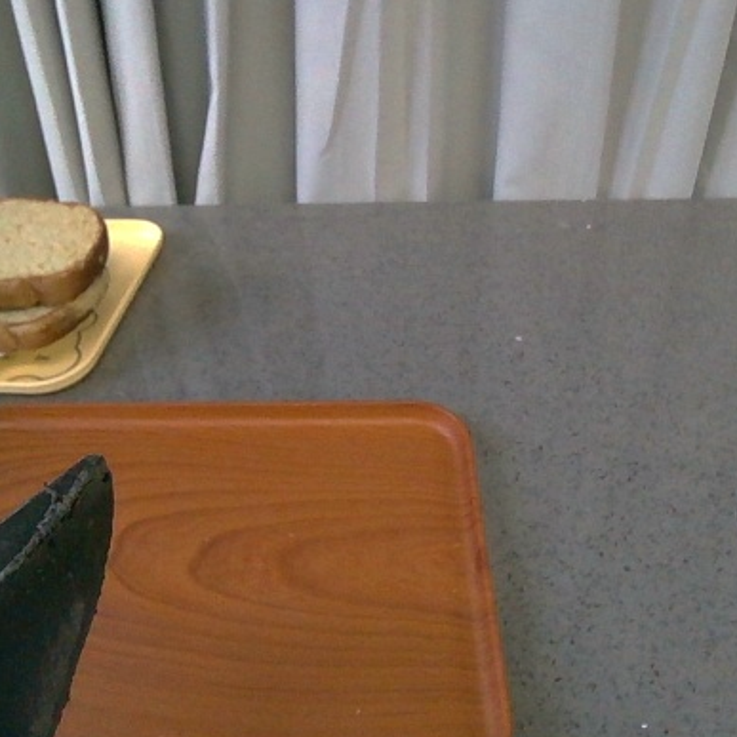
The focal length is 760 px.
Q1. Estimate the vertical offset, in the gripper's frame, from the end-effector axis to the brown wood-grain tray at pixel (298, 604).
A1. down by 22.7 cm

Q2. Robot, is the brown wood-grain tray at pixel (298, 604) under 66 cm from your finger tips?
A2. yes

